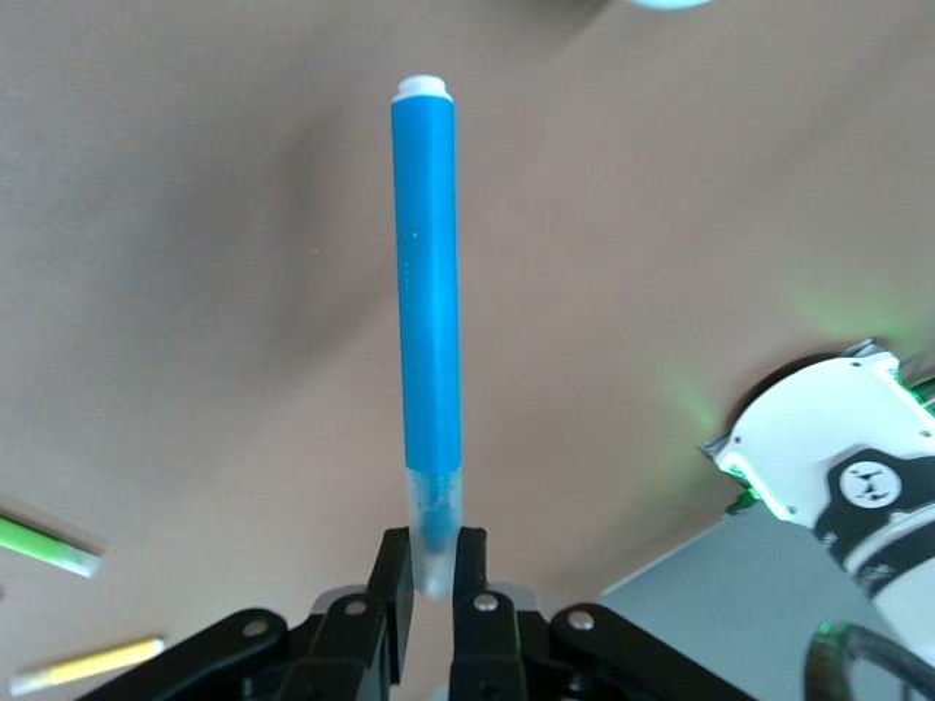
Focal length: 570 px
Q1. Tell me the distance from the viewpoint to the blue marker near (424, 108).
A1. The blue marker near (424, 108) sits about 12.1 centimeters away.

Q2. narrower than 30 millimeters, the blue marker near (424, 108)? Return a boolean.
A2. true

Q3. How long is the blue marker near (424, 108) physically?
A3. My estimate is 13.3 centimeters.

